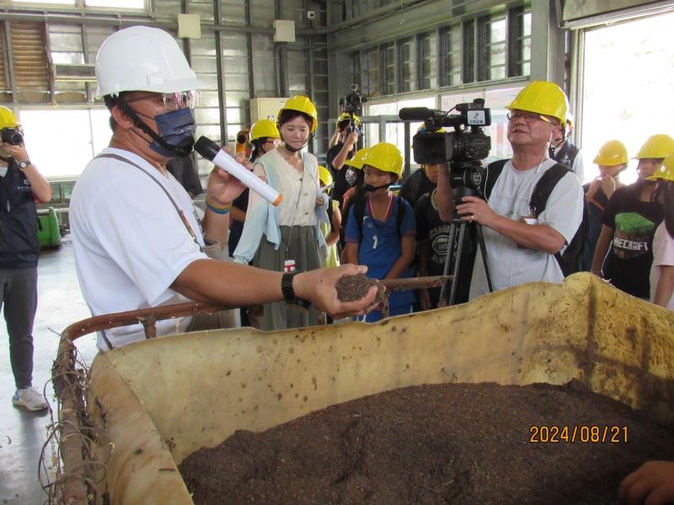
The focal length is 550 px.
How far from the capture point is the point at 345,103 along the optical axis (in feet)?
17.8

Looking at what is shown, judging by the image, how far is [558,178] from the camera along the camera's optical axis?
2102 millimetres

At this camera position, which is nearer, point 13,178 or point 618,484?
point 618,484

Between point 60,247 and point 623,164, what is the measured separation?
8.08m

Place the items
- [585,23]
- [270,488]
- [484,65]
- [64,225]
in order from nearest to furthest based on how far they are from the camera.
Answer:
[270,488]
[585,23]
[484,65]
[64,225]

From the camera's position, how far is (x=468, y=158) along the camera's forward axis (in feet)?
7.22

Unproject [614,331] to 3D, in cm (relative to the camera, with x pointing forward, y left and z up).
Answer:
(165, -83, -24)

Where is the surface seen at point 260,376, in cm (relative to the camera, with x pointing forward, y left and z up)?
(138, 19, -31)

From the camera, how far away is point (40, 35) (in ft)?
30.8

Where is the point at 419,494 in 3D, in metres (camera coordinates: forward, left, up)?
(1.19, -0.18, -0.52)

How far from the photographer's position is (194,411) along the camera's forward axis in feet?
4.29

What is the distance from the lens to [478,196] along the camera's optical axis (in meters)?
2.22

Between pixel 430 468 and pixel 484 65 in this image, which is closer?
pixel 430 468

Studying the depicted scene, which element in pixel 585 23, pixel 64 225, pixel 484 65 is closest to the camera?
pixel 585 23

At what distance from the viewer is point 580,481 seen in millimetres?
1257

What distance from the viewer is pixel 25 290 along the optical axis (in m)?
3.22

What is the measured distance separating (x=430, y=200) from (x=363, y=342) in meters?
1.73

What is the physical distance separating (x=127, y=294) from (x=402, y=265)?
1865 mm

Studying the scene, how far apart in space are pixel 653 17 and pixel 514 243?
403cm

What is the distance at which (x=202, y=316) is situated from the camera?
5.32ft

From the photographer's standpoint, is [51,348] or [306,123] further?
[51,348]

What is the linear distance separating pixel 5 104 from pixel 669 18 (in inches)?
375

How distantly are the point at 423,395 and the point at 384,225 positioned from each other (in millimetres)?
1642
